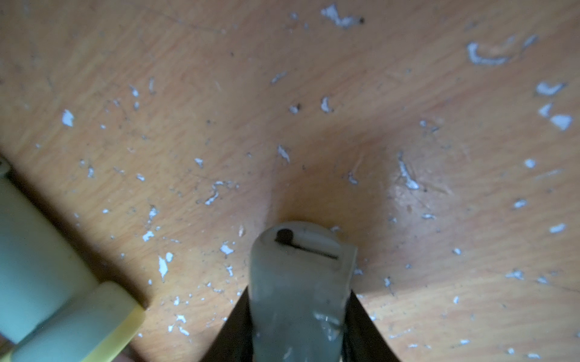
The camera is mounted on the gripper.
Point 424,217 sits 7.7 centimetres from the camera.
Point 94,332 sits 10.2 centimetres from the camera.
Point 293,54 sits 6.6 centimetres from the camera.
